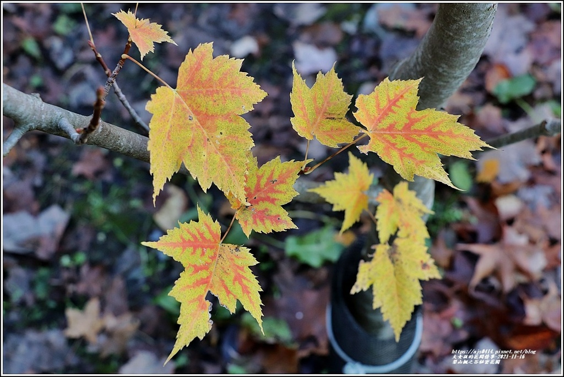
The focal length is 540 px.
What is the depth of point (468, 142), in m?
0.341
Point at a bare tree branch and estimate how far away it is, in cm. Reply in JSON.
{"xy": [55, 125], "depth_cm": 33.0}
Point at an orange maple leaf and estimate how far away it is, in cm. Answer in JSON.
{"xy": [204, 122], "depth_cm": 34.0}
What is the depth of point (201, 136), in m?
0.339
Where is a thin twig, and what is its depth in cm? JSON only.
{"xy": [119, 92], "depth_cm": 36.1}
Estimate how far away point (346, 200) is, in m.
0.460
